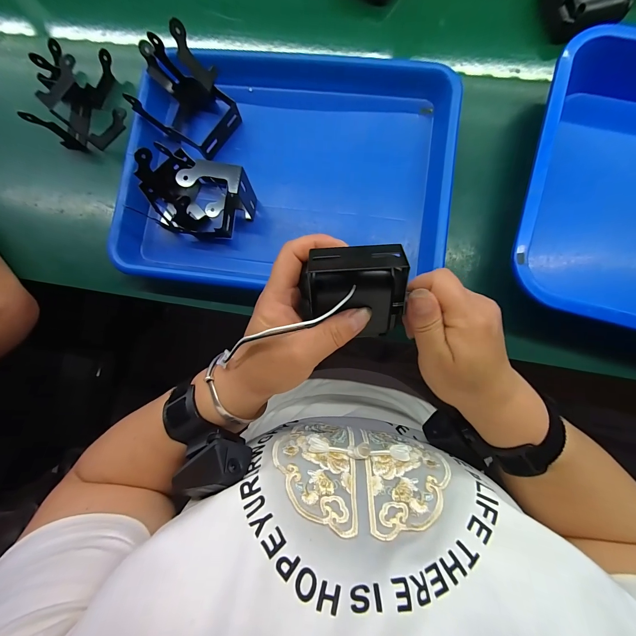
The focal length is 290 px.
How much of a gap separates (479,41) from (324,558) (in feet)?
1.663

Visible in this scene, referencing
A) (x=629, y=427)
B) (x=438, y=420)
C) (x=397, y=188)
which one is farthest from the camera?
(x=629, y=427)

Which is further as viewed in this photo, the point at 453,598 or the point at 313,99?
the point at 313,99

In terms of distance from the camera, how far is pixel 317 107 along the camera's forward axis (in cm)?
32.9

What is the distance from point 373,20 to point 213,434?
1.575ft

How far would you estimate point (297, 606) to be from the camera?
148 mm

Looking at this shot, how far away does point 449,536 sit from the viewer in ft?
0.610

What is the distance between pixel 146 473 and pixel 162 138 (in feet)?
1.098

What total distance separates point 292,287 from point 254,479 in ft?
0.440

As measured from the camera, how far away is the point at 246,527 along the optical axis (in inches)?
6.82

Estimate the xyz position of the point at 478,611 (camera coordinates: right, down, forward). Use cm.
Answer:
(8.7, 15.9, 15.9)

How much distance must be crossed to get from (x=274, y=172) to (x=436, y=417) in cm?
29.8

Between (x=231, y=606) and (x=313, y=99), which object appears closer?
(x=231, y=606)

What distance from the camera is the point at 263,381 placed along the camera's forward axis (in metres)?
0.203

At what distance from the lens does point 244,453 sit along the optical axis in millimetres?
225

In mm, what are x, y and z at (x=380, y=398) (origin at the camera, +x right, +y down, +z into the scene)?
(78, 101, 366)

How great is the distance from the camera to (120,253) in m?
0.297

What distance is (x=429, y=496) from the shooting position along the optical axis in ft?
0.650

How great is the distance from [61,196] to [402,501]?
1.496 ft

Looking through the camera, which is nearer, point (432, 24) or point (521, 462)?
point (521, 462)

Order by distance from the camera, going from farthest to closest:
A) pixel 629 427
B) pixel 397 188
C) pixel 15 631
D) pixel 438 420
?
pixel 629 427
pixel 397 188
pixel 438 420
pixel 15 631

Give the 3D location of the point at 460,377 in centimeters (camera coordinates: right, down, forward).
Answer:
(9.4, 3.9, 19.4)

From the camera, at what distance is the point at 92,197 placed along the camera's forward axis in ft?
1.085
